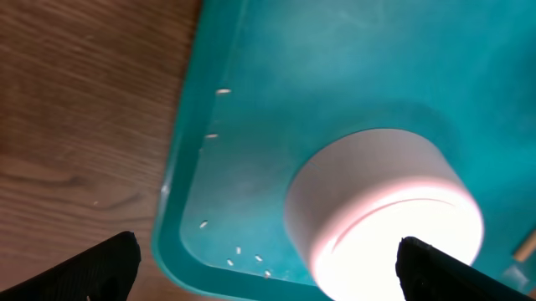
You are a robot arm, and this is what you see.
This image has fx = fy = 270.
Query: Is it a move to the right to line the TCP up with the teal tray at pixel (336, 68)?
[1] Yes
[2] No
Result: [1]
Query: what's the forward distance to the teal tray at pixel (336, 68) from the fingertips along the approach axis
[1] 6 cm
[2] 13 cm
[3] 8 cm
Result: [3]
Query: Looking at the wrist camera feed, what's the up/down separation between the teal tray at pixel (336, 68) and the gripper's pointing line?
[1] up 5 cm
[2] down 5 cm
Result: [1]
